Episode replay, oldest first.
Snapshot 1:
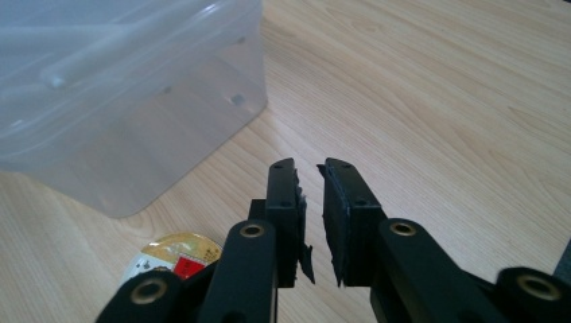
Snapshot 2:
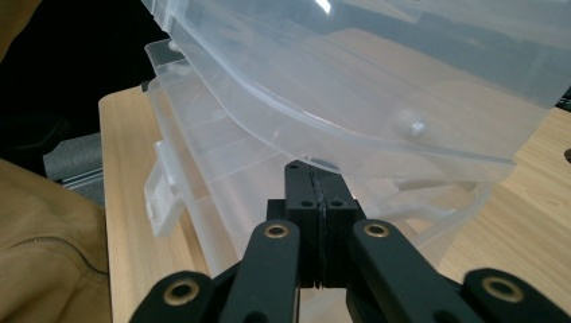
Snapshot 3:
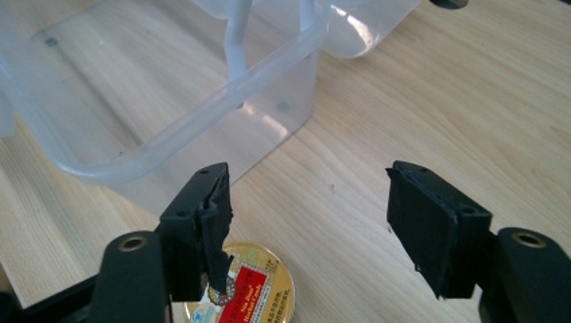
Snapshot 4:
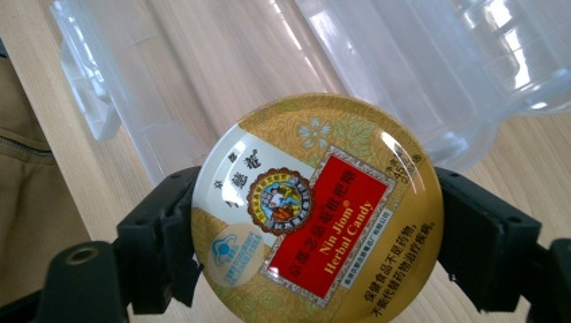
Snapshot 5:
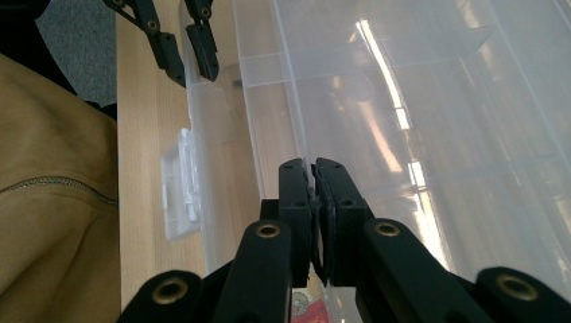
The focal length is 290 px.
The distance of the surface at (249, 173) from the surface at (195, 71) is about eleven centimetres.
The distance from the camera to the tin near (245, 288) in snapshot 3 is eighteen centimetres.
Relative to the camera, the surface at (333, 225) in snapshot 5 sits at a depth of eight centimetres.
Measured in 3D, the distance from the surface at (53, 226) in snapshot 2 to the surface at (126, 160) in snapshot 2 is fourteen centimetres.
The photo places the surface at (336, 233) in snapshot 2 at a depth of eight centimetres.
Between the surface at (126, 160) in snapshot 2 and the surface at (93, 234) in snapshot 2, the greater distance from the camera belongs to the surface at (126, 160) in snapshot 2.
